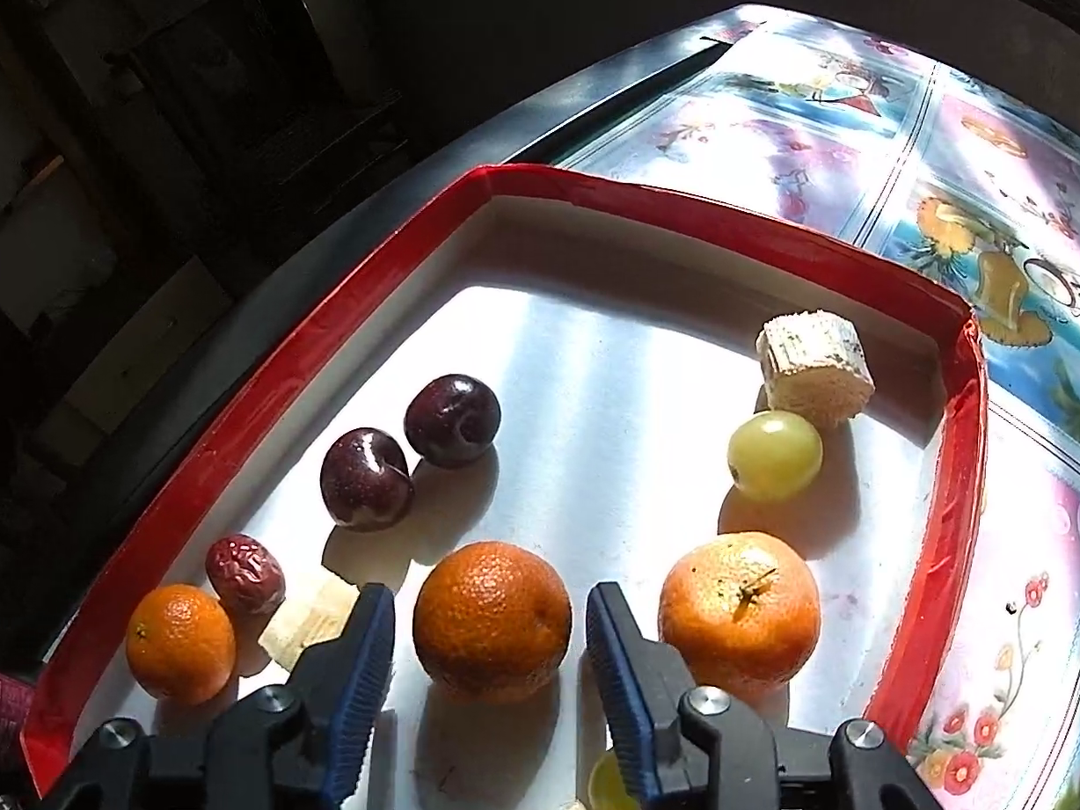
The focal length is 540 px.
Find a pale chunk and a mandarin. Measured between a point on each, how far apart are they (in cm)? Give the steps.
Pale chunk: pixel (815, 370), depth ≈ 11.7 cm
Mandarin: pixel (492, 620), depth ≈ 10.5 cm
Gap across the image ≈ 9.9 cm
Depth gap = 11.7 - 10.5 = 1.2 cm
Total distance = √(gap across the image² + depth gap²) = √(9.9² + 1.2²) = 10.0 cm
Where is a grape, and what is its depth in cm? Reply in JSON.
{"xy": [776, 454], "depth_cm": 11.7}
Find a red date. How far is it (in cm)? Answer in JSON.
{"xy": [244, 574], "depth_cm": 14.2}
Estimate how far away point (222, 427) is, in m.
0.164
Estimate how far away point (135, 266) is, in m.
1.383
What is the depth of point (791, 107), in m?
0.236
